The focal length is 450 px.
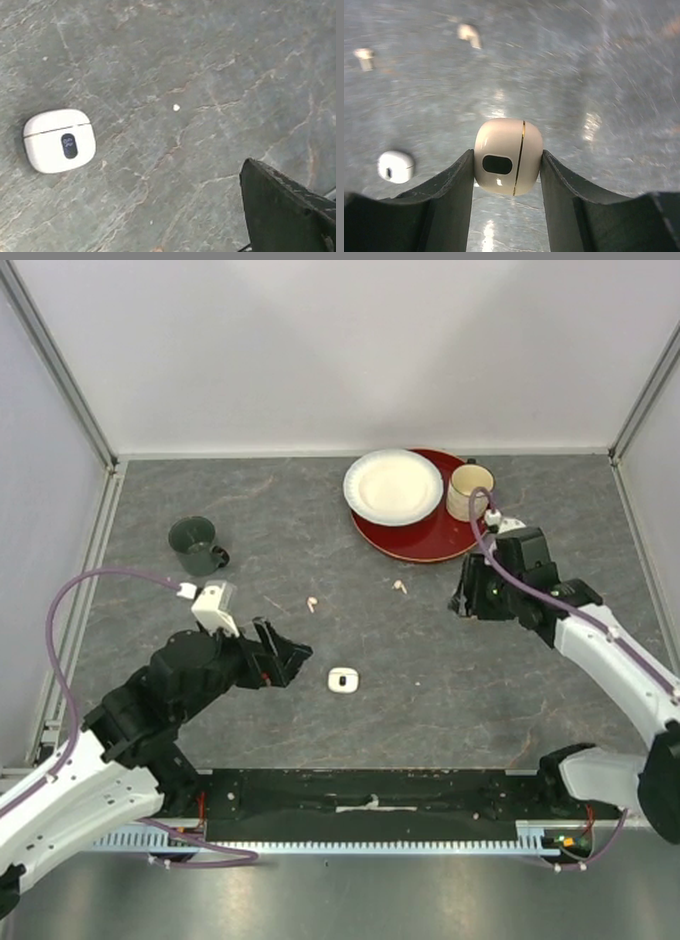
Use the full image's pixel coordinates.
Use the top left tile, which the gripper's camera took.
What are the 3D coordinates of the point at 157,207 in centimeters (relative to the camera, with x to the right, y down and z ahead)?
(-1.0, 7.0, 39.0)

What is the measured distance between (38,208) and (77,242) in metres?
0.042

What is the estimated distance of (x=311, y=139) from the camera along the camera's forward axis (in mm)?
556

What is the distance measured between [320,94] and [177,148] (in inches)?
10.14

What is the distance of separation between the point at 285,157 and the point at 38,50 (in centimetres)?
30.5

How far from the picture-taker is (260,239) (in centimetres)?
13.5

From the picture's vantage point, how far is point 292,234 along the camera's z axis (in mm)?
112

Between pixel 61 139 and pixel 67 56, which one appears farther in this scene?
pixel 67 56

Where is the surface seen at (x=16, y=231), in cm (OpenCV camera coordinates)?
(-10.7, 7.5, 30.6)

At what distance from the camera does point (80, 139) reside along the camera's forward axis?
1.069ft

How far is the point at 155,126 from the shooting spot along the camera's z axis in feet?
1.326

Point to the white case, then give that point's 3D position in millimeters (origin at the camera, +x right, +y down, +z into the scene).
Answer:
(57, 140), at (-79, 11, 313)

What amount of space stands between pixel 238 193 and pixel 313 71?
21.9cm

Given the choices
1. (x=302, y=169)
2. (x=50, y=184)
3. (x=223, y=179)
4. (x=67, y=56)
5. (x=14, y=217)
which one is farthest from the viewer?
(x=302, y=169)

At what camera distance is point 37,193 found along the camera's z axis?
0.321m

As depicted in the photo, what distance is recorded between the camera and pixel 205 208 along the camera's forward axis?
426 mm

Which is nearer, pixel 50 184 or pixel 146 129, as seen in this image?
pixel 50 184

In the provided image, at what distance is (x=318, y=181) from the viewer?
54.8cm
